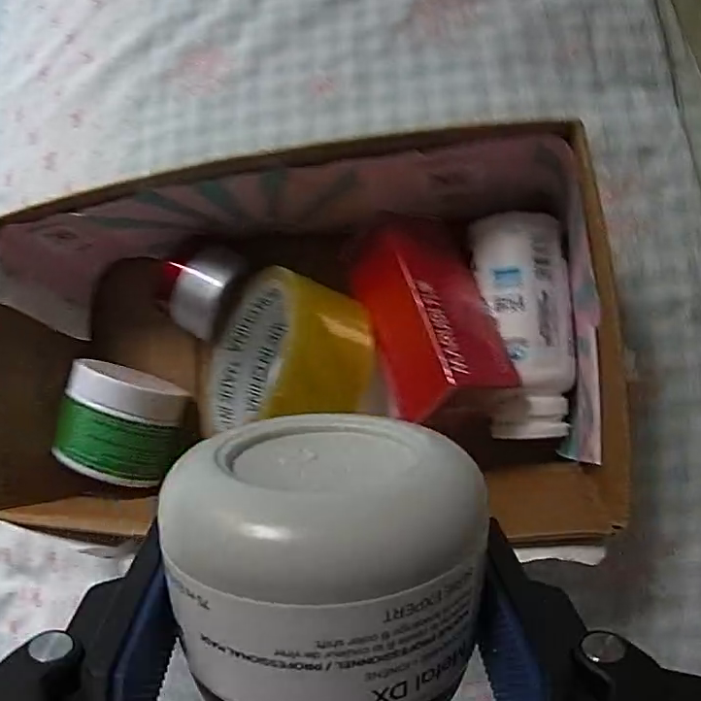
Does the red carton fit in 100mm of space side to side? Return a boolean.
true

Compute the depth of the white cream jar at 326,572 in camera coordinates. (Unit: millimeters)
about 74mm

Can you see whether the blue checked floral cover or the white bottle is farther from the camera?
the blue checked floral cover

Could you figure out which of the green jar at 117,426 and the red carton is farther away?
the green jar

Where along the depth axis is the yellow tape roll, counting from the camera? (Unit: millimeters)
about 257mm

